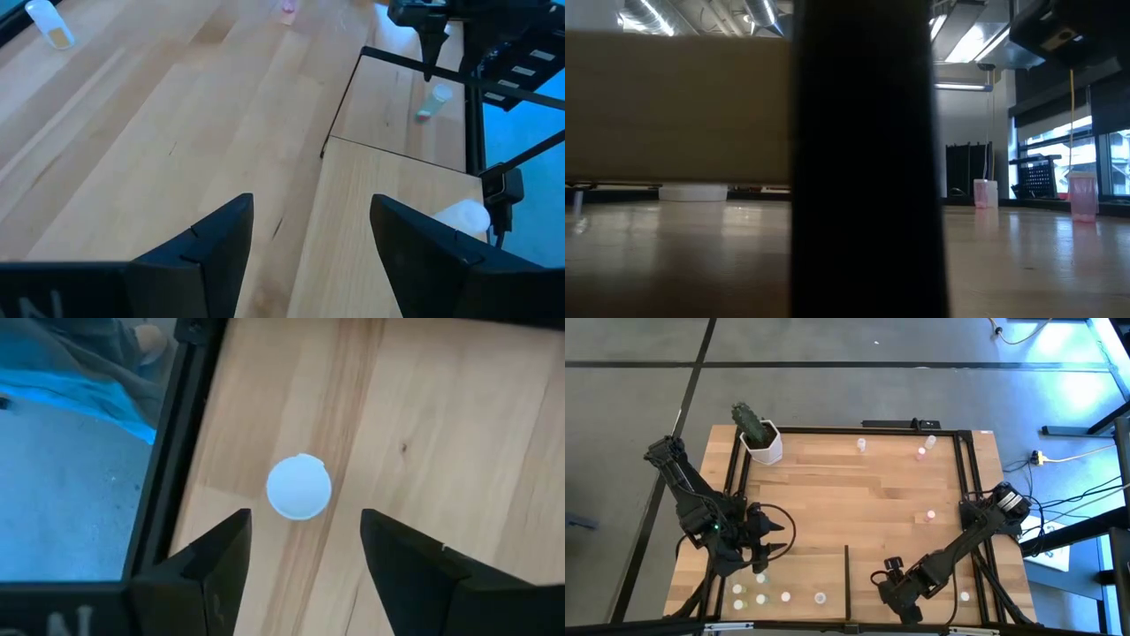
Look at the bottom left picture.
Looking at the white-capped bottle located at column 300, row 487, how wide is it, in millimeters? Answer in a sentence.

The white-capped bottle located at column 300, row 487 has a width of 26 millimeters.

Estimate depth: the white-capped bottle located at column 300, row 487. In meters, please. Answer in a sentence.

The depth of the white-capped bottle located at column 300, row 487 is 0.114 meters.

